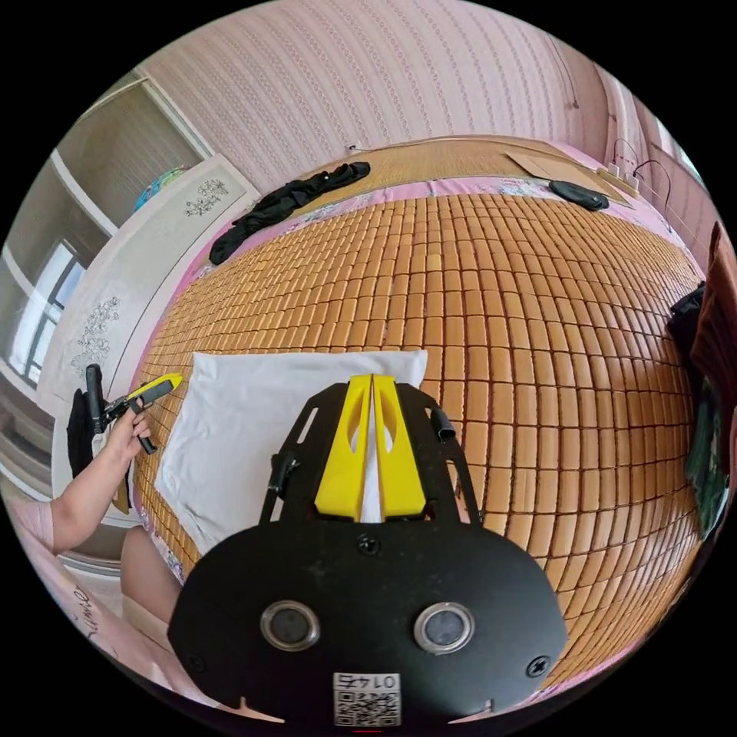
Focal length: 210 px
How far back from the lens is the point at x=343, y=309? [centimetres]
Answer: 28.1 centimetres
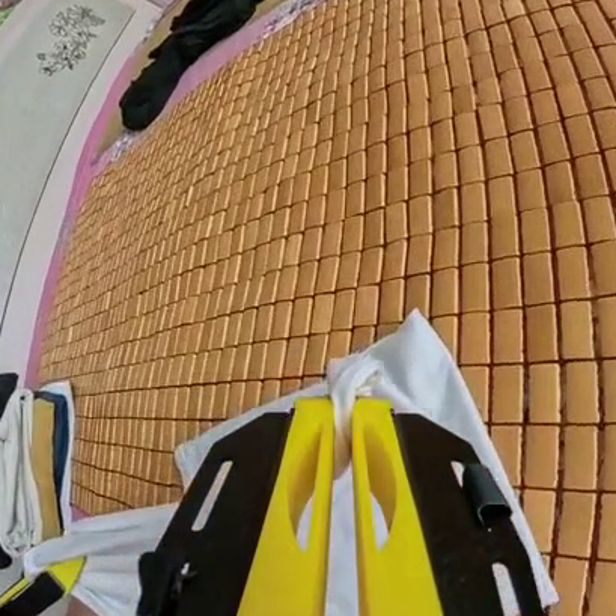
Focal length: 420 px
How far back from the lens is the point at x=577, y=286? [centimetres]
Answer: 23.1 centimetres
